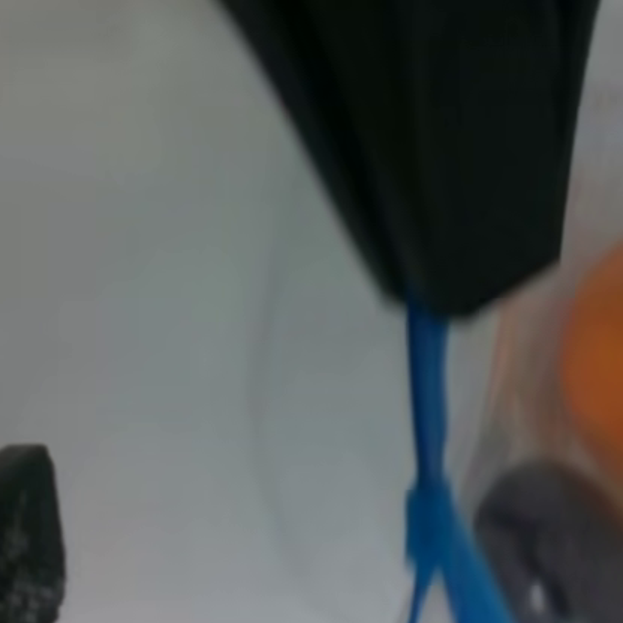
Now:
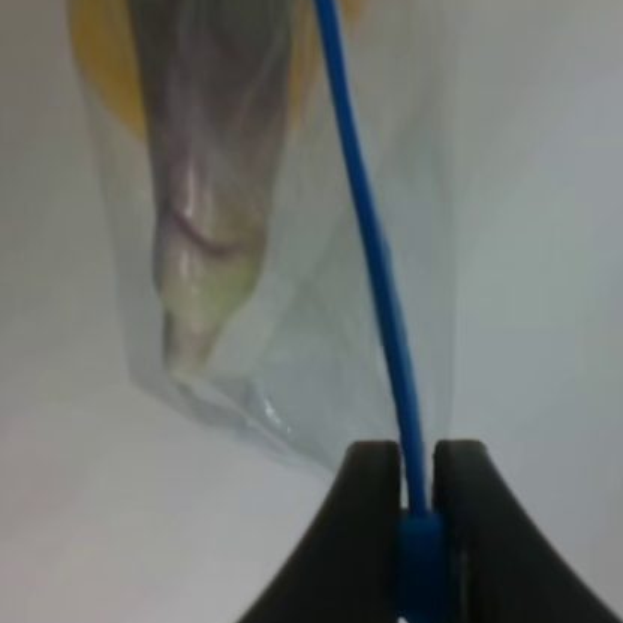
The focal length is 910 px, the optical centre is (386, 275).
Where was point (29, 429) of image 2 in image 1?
out of view
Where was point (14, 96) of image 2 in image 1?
[168, 353]
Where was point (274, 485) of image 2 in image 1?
out of view
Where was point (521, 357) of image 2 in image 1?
out of view
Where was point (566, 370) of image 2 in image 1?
out of view
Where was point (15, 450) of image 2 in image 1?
out of view
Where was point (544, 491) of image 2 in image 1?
out of view
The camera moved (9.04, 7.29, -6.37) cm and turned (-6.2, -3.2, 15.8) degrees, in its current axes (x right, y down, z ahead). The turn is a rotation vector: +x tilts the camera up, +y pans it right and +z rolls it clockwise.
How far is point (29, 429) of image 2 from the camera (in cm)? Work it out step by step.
Same point in image 1: out of view, so can't triangulate
Estimated depth ≈ 33.8 cm
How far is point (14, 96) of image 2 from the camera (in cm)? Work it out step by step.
Same point in image 1: (168, 353)
Lens distortion: small
Corrected for the turn = (168, 353) rotated by (6.2, 3.2, -15.8) degrees = (237, 304)
Disparity in x = 237 - 14 = 223 px
Pixels from centre = 237 - 386 = -149 px
Depth = (focal length · move right - pixels from centre · move ahead) / disparity = (910 · 9.04 - (-149) · (-6.37)) / 223 = (8226.4 - 949.13) / 223 = 7277.27 / 223 = 32.6 cm
